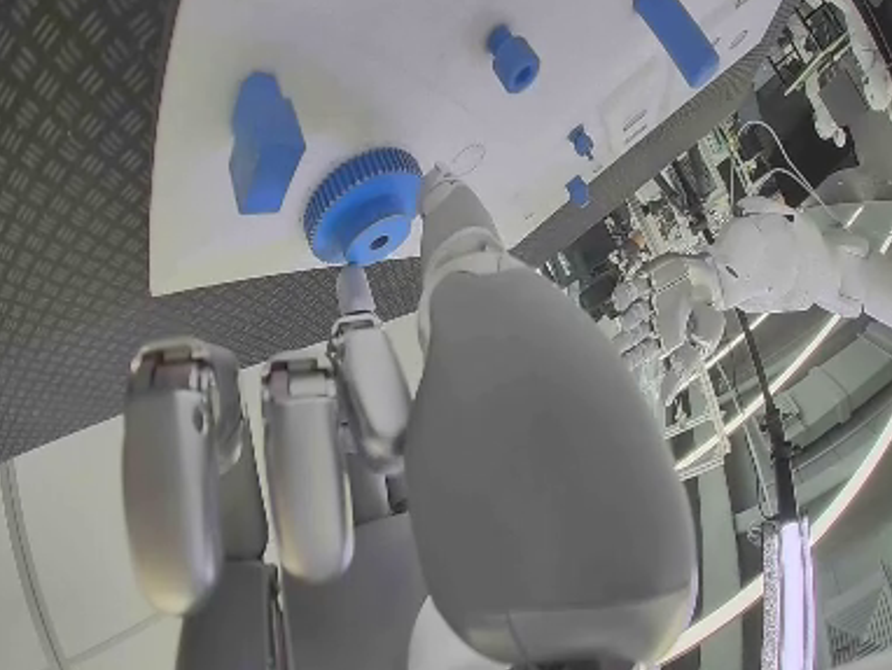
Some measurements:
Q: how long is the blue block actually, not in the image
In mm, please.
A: approx. 31 mm
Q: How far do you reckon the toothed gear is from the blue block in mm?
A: approx. 63 mm
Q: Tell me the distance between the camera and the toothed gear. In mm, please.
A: approx. 121 mm
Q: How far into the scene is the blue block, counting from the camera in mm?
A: approx. 59 mm
